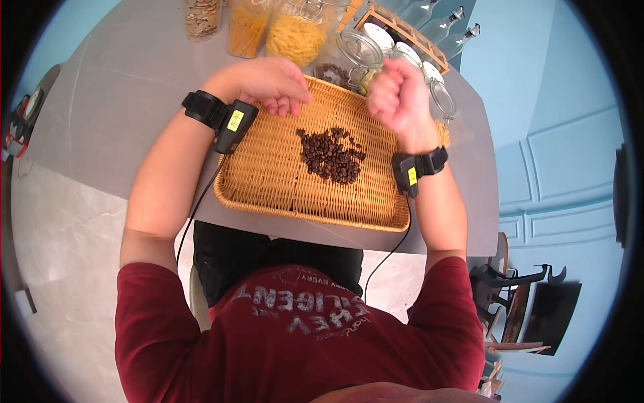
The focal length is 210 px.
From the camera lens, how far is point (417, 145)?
266 mm

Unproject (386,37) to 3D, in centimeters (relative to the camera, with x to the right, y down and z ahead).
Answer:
(19.4, -43.0, 40.9)

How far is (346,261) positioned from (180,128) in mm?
533

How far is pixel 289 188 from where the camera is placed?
33.4 centimetres

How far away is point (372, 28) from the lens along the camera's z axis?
38.5cm

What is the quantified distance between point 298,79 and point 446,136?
46.7cm

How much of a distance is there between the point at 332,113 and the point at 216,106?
23.7 centimetres

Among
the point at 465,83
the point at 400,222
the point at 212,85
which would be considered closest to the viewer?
the point at 212,85

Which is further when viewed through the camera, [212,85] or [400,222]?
[400,222]

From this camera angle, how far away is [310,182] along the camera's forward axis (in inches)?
13.72

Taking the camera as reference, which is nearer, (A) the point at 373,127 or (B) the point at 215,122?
(B) the point at 215,122

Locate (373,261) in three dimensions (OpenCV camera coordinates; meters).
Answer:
(0.407, 0.451, 1.336)

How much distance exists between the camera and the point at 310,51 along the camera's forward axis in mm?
308

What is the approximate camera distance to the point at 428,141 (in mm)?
257

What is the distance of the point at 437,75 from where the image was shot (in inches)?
18.04

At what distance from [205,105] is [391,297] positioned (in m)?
1.53

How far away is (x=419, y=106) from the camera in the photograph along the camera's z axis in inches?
9.36

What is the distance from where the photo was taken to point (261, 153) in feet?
1.06

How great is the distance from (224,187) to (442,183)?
0.33 metres

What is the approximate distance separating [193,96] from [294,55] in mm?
208

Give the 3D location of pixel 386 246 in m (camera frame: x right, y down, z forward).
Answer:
(0.148, 0.103, 0.399)

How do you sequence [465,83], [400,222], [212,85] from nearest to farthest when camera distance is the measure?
[212,85], [400,222], [465,83]
